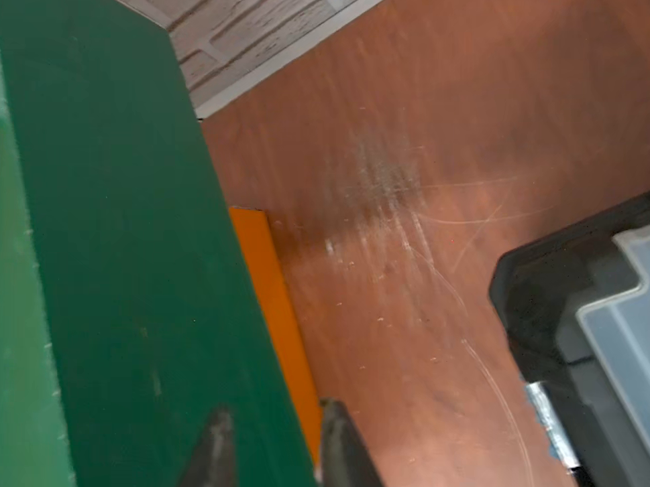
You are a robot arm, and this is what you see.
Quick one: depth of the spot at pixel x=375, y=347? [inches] 17.8in
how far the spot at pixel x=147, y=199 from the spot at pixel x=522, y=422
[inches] 13.9in
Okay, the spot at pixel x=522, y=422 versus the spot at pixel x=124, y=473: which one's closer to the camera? the spot at pixel x=124, y=473
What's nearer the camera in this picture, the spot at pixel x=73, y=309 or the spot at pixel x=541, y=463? the spot at pixel x=73, y=309
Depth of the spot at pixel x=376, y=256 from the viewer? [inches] 17.8in
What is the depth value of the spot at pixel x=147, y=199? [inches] 6.9in
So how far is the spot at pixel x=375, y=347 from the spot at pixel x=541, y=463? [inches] 5.9in
